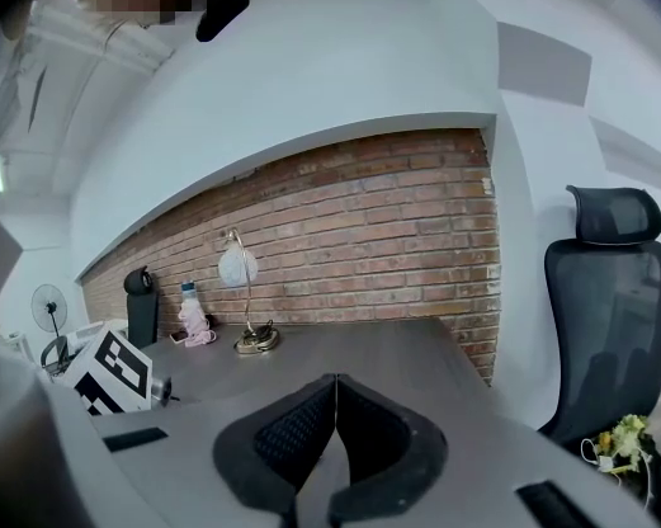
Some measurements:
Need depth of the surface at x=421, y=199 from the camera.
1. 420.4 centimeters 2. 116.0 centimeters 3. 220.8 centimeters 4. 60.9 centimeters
4
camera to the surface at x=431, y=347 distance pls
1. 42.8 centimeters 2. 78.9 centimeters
1
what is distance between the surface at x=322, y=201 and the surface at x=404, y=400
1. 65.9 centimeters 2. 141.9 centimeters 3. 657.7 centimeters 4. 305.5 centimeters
1
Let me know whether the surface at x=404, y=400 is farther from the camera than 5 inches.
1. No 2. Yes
2
